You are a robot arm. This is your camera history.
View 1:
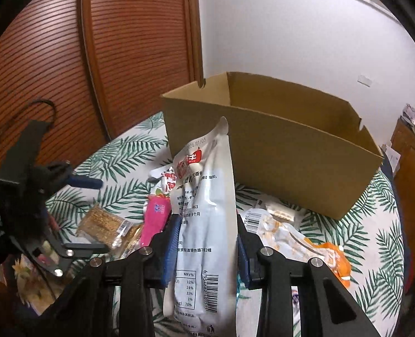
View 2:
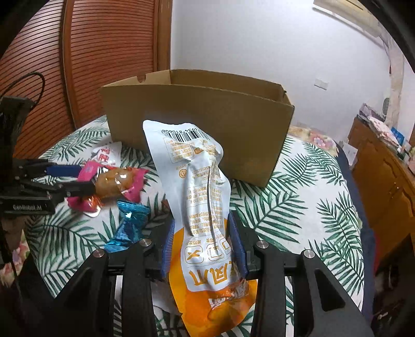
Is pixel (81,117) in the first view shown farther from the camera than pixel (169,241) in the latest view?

Yep.

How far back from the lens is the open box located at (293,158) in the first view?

Approximately 18.1 cm.

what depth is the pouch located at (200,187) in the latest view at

Approximately 10.0 cm.

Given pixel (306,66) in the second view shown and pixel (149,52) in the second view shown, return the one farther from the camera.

Pixel (306,66) in the second view shown.

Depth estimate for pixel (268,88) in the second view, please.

Approximately 32.0 cm.

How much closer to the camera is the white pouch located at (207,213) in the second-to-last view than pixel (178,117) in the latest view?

9.9 cm.

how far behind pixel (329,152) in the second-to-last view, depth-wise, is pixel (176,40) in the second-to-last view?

Approximately 69.6 cm.

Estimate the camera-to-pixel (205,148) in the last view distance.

Approximately 11.4 cm.

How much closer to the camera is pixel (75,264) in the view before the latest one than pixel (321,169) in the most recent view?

11.7 cm.

